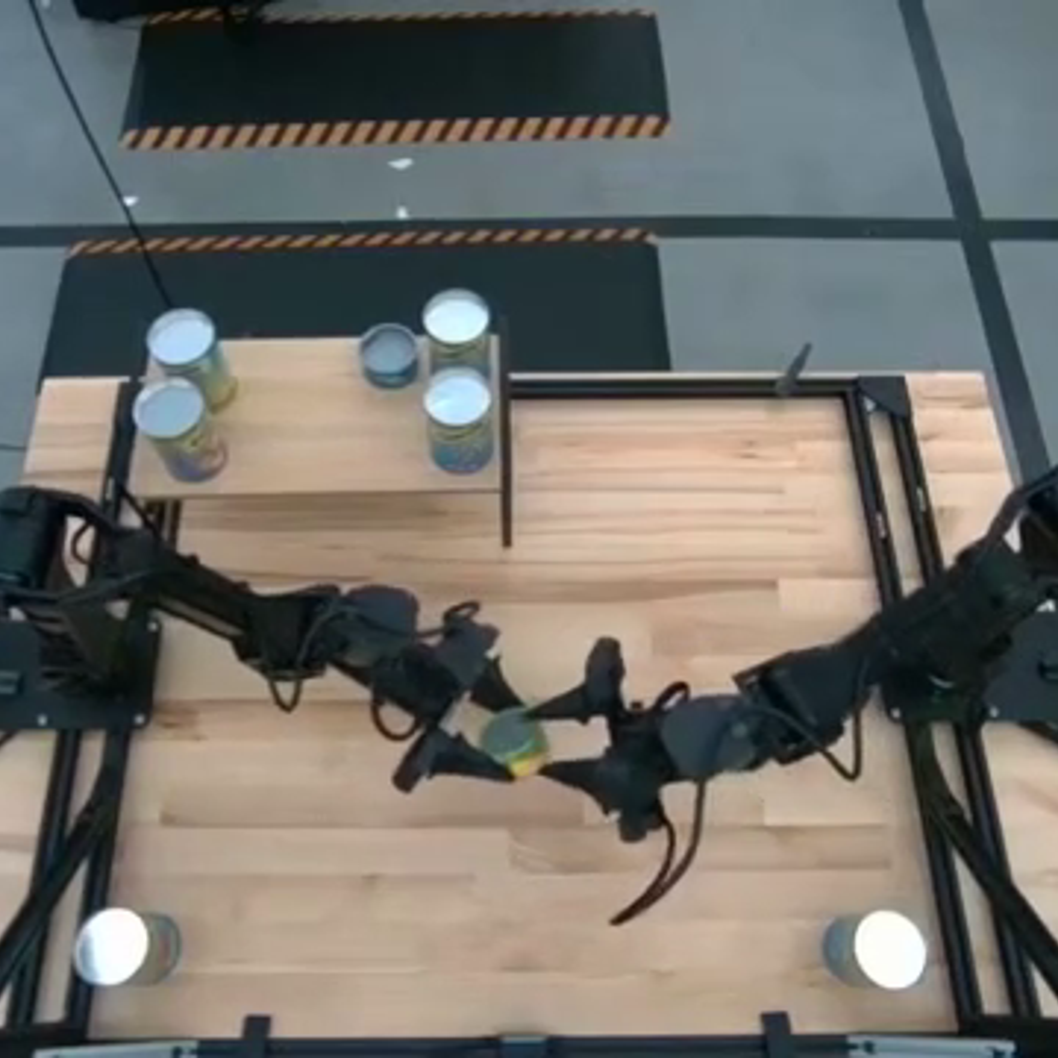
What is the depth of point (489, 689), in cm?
91.2
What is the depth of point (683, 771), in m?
0.80
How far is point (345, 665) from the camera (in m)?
0.86
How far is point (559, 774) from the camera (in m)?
0.86
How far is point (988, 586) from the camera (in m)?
0.67
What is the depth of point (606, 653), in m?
0.79
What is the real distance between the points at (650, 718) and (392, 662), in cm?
23.9
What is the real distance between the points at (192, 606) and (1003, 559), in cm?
61.3
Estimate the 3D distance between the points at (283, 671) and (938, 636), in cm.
54.1
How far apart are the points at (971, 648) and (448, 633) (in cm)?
49.2
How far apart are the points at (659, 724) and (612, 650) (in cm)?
7.5
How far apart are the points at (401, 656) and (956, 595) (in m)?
0.47
